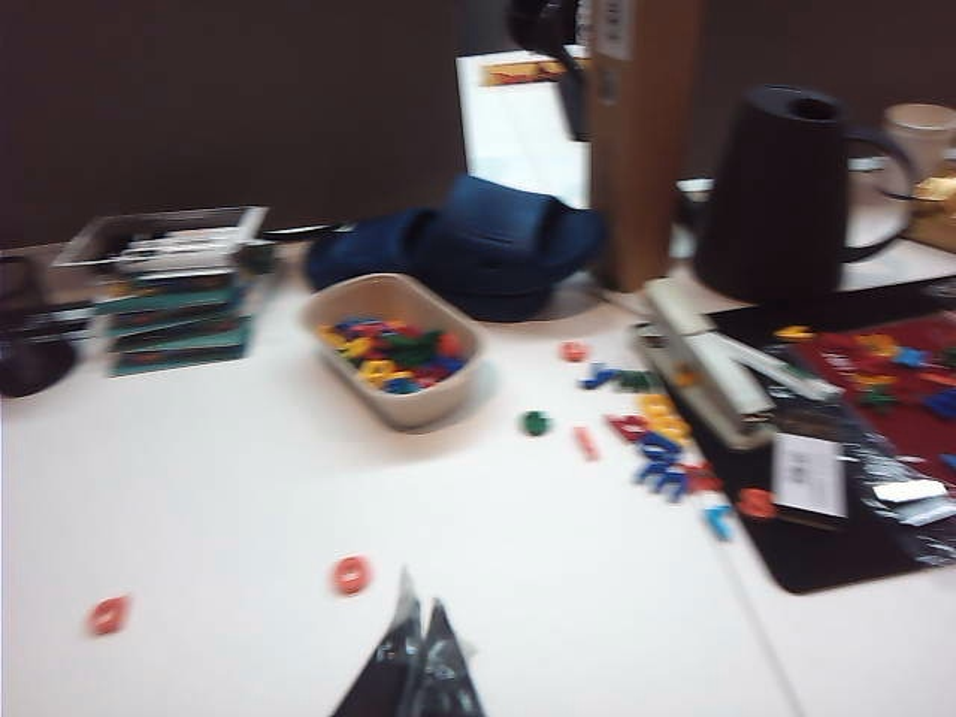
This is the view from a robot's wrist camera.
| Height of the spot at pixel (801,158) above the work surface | 0.135 m. |
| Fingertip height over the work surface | 0.291 m. |
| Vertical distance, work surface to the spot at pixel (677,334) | 0.046 m. |
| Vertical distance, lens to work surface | 0.378 m. |
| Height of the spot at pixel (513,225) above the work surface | 0.090 m. |
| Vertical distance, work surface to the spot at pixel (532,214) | 0.095 m. |
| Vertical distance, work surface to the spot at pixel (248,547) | 0.000 m. |
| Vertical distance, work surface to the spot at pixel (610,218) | 0.072 m. |
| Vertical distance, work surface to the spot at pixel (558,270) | 0.056 m. |
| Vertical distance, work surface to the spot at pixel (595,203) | 0.078 m. |
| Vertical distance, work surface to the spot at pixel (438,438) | 0.000 m. |
